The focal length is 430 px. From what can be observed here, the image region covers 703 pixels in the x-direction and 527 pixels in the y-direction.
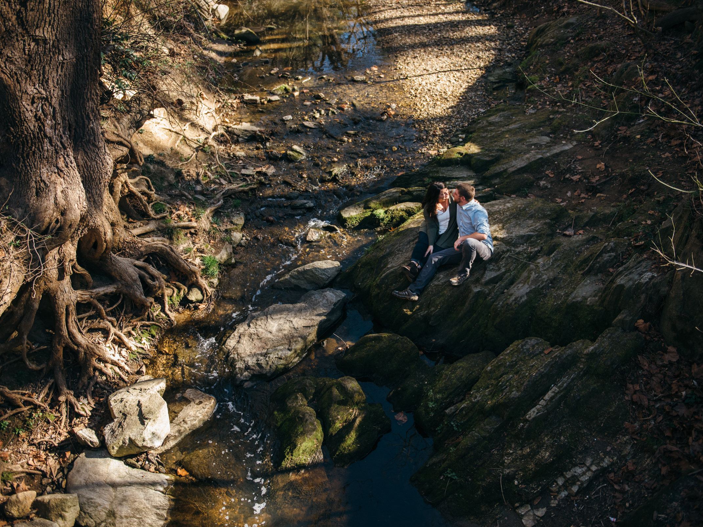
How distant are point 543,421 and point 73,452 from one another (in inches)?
256

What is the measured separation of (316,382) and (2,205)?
5.16 metres

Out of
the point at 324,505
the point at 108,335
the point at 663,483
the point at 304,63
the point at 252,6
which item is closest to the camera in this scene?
the point at 663,483

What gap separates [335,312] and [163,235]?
13.0 ft

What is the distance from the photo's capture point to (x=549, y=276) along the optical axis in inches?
268

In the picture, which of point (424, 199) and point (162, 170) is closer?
point (424, 199)

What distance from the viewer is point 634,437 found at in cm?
510

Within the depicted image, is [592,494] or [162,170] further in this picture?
[162,170]

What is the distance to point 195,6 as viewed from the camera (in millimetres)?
9826

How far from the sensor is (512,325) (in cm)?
670

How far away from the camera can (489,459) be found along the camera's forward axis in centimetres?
544

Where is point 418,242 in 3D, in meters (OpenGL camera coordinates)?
(1.16, 0.37, -7.58)

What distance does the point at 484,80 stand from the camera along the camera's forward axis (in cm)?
1453

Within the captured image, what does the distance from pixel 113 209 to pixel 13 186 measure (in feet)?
5.66

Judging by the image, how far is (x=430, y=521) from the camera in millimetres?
5388

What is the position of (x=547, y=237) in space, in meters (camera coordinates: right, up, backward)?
(3.34, 0.45, -7.43)

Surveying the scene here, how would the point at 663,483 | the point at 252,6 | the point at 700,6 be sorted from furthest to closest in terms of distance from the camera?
the point at 252,6 → the point at 700,6 → the point at 663,483

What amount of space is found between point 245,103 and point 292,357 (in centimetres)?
936

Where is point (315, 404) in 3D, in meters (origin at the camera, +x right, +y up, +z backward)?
(-0.57, -2.19, -6.64)

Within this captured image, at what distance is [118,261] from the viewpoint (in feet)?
24.8

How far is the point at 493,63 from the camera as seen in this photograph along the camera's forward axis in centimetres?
1525

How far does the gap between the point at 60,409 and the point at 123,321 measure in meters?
1.72

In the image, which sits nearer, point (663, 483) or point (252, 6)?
point (663, 483)
